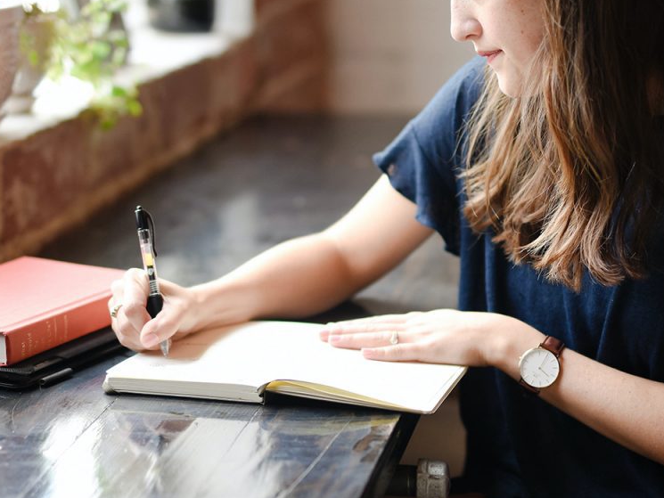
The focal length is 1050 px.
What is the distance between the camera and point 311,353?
3.92ft

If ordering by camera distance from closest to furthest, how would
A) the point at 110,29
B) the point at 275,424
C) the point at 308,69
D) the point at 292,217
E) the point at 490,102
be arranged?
1. the point at 275,424
2. the point at 490,102
3. the point at 292,217
4. the point at 110,29
5. the point at 308,69

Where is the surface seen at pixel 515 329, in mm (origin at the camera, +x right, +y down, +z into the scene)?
(209, 91, 1205)

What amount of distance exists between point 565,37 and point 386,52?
240 centimetres

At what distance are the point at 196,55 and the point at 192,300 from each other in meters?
1.38

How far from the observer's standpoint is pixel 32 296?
49.8 inches

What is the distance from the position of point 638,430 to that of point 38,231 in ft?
3.38

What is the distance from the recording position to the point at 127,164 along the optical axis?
212cm

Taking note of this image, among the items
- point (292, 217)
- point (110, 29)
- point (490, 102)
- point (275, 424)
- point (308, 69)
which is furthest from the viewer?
point (308, 69)

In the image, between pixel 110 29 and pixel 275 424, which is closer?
pixel 275 424

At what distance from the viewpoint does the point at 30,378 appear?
1.14 meters

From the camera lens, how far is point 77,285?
1315 mm

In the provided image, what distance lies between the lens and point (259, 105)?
118 inches

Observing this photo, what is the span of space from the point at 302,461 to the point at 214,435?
10 cm

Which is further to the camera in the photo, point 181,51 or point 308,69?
point 308,69

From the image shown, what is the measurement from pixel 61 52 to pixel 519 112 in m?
0.92

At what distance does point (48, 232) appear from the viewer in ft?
5.78

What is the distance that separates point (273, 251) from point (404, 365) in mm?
321

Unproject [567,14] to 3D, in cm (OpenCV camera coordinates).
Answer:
(24, -24, 108)

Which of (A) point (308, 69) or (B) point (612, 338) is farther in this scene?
(A) point (308, 69)

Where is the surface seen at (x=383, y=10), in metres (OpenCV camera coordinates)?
(0.17, -0.78, 3.40)

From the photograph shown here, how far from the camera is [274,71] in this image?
122 inches

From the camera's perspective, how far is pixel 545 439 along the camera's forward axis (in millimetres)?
1334
